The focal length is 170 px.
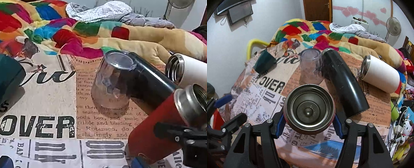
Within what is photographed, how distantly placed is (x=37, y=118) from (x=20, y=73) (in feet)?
0.272

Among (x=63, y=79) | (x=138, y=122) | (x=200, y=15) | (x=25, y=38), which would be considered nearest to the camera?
(x=138, y=122)

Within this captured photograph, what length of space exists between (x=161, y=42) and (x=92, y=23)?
0.344 meters

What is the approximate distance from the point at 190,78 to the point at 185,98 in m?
0.207

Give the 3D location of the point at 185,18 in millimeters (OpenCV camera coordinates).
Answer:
(1060, -863, 1860)

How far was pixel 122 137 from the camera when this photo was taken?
0.255 metres

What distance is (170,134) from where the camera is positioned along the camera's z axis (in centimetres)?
15.1

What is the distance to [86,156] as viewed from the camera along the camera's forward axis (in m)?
0.216

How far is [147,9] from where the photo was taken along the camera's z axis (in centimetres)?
210.6

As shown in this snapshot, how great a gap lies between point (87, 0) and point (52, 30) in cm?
147.5

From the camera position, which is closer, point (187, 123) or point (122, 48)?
point (187, 123)

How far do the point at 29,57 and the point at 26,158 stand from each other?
337mm

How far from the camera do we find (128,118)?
286mm

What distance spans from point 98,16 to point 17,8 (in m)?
0.432

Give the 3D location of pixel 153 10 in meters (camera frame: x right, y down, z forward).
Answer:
(0.723, -1.032, 2.112)

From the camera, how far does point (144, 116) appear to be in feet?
0.979

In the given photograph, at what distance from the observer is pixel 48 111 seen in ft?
0.870

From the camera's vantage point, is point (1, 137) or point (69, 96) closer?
point (1, 137)

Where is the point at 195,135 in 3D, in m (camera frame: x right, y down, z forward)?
(0.081, 0.039, 0.124)

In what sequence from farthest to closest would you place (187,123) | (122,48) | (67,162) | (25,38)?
(122,48) > (25,38) > (67,162) > (187,123)

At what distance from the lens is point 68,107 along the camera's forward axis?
0.911 feet

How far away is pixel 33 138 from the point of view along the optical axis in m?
0.220
